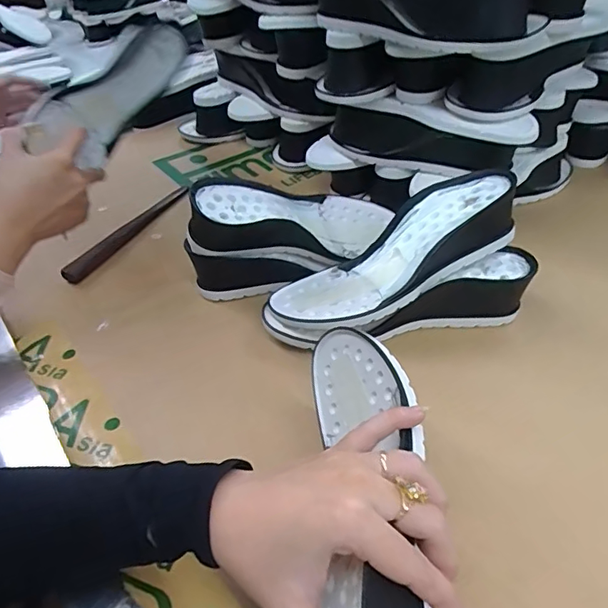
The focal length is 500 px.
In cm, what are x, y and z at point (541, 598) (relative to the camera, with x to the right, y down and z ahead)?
(13.8, 17.1, 30.1)

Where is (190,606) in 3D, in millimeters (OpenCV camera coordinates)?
(-68, 183, 310)

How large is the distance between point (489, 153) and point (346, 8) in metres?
0.222

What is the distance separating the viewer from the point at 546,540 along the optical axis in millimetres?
326

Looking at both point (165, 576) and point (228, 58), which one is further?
point (228, 58)

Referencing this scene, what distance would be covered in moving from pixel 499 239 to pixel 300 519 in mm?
326

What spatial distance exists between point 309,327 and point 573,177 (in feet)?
1.514

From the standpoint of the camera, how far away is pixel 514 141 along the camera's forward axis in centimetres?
50.0

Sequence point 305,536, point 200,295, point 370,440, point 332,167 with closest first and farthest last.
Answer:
point 305,536 < point 370,440 < point 200,295 < point 332,167

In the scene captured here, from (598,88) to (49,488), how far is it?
696 millimetres

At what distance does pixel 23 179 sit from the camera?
0.512 metres

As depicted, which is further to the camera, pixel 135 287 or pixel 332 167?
pixel 332 167

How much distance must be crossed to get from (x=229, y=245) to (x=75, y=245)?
0.664ft

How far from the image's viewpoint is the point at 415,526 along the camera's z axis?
0.848 feet

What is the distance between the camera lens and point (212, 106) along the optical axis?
2.564 ft

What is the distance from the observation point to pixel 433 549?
261mm

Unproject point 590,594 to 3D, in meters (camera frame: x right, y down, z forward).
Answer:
(0.167, 0.168, 0.301)

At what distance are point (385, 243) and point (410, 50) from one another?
19.8 centimetres

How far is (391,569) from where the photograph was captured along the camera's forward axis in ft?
0.796

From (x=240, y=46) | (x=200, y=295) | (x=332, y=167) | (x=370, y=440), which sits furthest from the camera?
(x=240, y=46)

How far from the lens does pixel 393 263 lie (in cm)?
46.9

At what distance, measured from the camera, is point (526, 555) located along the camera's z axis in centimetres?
31.9

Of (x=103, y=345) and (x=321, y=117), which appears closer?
(x=103, y=345)
